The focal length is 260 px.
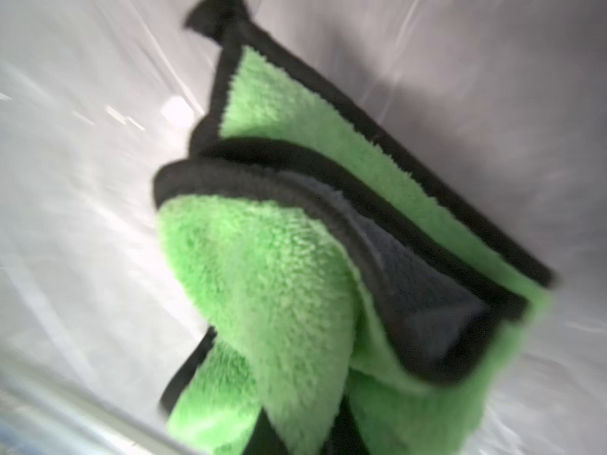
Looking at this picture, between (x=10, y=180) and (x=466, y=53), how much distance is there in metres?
0.242

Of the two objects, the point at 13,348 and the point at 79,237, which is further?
the point at 13,348

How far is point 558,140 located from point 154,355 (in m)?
0.212

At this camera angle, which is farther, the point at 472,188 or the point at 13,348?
the point at 13,348

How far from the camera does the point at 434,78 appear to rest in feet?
0.296

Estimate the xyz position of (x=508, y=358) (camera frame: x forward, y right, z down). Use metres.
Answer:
(0.105, 0.082, 0.049)

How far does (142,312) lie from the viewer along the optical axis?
14.7 cm

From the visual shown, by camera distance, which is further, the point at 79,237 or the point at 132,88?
the point at 79,237

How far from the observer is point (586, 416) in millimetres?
104

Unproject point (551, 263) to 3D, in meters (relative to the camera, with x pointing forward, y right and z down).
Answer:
(0.095, 0.090, 0.012)

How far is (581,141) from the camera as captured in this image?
0.280 feet

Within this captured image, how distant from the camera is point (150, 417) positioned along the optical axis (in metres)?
0.168

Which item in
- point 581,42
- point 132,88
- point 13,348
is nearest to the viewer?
point 581,42

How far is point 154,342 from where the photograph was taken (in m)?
0.151

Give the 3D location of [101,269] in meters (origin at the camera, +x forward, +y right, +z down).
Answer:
(0.148, -0.119, 0.023)

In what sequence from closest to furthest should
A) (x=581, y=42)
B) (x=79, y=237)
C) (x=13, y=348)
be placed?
(x=581, y=42) < (x=79, y=237) < (x=13, y=348)

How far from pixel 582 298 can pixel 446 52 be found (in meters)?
0.096

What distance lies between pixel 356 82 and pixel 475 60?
1.54 inches

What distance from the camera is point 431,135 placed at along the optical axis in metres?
0.094

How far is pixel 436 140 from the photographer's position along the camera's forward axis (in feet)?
0.309

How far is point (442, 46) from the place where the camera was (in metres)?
0.088

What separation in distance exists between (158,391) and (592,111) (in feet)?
0.786

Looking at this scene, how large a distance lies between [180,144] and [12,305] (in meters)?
0.181
